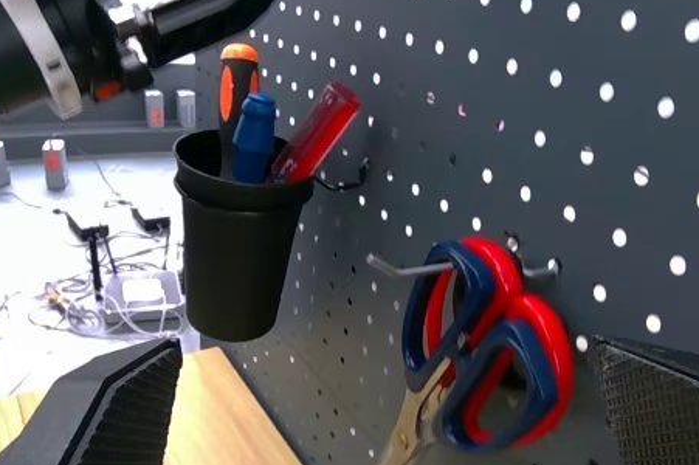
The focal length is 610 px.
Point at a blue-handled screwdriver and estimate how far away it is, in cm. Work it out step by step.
Location: (251, 132)
Opposite edges: (235, 135), (273, 139)
Size in pixels = √((273 - 235)² + (139 - 135)²) = 38 px
True size ≈ 2.1 cm
Depth = focal length × true size / size in pixels = 610 × 2.1 / 38 = 33.7 cm
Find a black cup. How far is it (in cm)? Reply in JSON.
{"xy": [231, 247], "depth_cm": 34.7}
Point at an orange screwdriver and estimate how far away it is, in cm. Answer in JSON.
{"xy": [236, 76], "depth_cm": 34.7}
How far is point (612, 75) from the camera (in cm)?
20.7
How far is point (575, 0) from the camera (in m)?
0.21
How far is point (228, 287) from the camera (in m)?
0.36
